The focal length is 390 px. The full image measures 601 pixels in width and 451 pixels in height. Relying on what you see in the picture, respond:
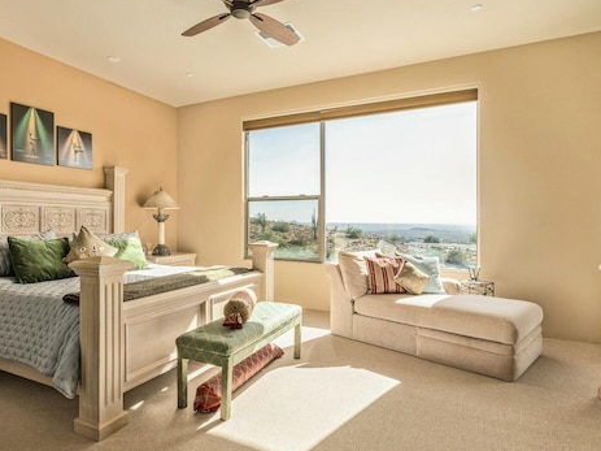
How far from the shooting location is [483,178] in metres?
4.14

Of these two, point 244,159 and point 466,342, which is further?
point 244,159

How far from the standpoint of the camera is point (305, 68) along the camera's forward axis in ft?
14.2

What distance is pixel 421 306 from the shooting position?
332 cm

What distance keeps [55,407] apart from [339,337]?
7.96 ft

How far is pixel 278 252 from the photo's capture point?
516 cm

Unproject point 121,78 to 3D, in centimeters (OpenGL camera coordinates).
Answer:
(-213, 174, -438)

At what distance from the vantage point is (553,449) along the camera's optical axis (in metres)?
2.10

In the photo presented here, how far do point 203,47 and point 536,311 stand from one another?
12.1ft

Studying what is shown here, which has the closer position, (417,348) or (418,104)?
(417,348)

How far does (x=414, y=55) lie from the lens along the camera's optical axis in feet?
13.4

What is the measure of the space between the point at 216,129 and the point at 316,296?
8.71 ft

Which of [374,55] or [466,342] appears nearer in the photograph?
[466,342]

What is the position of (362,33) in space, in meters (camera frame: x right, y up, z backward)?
(0.54, 1.72, -3.54)

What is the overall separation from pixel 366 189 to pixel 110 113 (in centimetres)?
321

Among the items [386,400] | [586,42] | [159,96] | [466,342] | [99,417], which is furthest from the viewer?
[159,96]

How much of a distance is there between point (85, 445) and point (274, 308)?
1496 mm

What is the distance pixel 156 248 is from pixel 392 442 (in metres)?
3.65

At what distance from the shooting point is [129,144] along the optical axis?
4.74m

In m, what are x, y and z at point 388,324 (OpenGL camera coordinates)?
(0.74, -0.85, -3.50)

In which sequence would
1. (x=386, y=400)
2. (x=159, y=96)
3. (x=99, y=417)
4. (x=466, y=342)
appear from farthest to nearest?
(x=159, y=96)
(x=466, y=342)
(x=386, y=400)
(x=99, y=417)

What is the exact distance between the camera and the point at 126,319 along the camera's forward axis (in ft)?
7.10

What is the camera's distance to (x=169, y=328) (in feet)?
8.39
